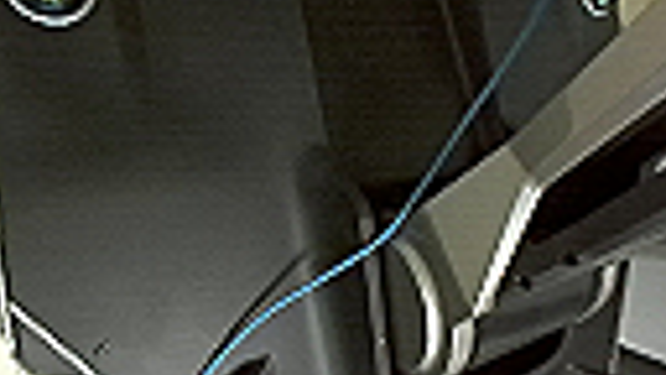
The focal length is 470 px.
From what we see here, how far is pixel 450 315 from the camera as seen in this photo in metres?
0.295

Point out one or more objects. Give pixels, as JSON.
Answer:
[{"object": "thin blue wire", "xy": [418, 200]}]

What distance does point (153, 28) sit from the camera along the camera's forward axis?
1.056 feet

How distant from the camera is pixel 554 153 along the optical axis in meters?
0.239

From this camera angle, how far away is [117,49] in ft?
1.025

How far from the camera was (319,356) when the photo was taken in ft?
1.126

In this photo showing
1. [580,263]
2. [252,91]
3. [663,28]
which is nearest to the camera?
[663,28]

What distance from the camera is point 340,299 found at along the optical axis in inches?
13.29

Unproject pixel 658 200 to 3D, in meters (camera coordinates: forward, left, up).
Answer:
(0.205, -0.143, -0.006)

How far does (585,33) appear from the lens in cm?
52.1

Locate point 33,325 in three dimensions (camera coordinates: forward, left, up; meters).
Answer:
(0.284, 0.177, -0.082)

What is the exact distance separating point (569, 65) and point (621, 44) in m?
0.328

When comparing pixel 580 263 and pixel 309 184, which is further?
pixel 309 184

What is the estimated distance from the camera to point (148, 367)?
308 mm

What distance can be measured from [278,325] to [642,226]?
0.231m

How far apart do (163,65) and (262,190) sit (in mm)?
109

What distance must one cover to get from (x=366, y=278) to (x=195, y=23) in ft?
0.707

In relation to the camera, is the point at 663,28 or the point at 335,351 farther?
the point at 335,351
